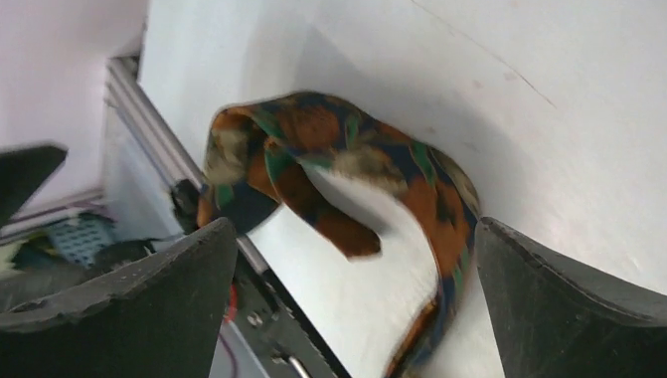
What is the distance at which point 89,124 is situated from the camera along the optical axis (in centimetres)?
65.4

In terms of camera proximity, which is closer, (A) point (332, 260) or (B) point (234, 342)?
(A) point (332, 260)

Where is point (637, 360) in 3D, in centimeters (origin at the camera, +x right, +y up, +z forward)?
(4.4, -2.5, 6.0)

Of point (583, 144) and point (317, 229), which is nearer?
point (583, 144)

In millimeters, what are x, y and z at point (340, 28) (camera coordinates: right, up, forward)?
(5, 112, 296)

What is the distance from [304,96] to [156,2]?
0.838 ft

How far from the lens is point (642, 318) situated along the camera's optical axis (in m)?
0.06

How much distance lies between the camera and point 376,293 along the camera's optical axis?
352 millimetres

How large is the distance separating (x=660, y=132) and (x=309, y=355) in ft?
1.23

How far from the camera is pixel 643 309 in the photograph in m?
0.07

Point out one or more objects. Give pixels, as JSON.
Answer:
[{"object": "tie", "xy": [329, 150]}]

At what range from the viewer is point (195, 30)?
0.42 m

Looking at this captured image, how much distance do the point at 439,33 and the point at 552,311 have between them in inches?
7.76

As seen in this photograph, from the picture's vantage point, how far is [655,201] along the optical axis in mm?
194

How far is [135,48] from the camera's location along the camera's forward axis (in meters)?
0.60

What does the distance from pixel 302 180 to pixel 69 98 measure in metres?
0.43

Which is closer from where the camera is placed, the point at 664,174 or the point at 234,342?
the point at 664,174

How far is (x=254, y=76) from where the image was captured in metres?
0.38
